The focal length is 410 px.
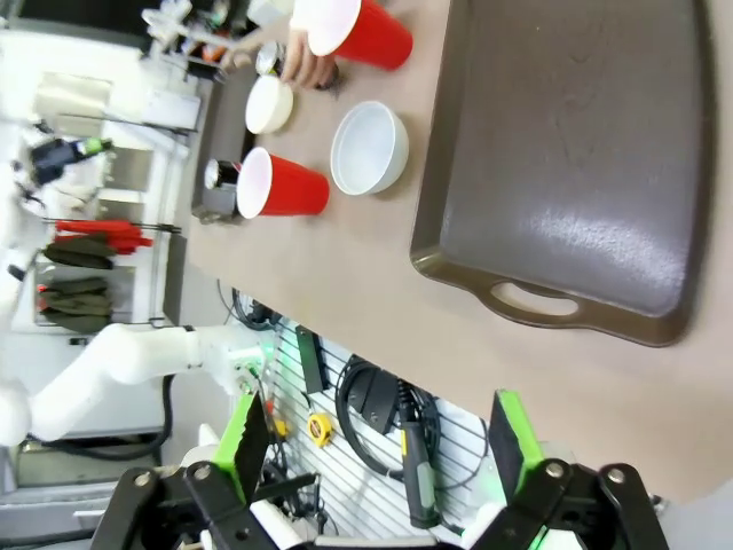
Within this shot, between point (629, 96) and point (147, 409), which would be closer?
point (629, 96)

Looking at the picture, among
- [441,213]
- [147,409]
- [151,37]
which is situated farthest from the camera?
[147,409]

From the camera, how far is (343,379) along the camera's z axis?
0.77m

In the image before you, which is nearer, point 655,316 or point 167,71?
point 655,316

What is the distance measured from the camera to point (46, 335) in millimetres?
3279

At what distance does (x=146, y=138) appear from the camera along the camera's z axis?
11.916 feet

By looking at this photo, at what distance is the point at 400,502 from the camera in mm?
666

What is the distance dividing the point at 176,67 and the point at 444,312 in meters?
4.40

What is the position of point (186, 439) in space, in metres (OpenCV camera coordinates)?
(-2.014, 1.729, 4.097)

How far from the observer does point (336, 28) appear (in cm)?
42.3

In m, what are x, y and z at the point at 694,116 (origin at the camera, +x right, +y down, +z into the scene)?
(0.262, -0.134, 0.239)

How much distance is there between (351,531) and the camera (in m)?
0.76

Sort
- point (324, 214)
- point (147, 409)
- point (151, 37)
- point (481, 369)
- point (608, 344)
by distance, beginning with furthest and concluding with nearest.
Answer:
1. point (147, 409)
2. point (151, 37)
3. point (324, 214)
4. point (481, 369)
5. point (608, 344)

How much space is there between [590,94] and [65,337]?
4.57 metres

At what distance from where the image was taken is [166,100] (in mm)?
3562

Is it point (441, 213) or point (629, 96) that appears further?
point (441, 213)

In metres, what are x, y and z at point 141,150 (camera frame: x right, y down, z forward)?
(-2.290, -1.348, 3.635)

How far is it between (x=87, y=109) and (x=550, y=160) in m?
4.38

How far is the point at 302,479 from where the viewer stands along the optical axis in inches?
27.55

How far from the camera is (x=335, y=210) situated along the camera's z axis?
1.911 ft

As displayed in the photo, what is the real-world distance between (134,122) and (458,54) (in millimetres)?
4175

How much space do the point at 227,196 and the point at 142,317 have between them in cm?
384.8

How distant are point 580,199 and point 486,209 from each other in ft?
0.33
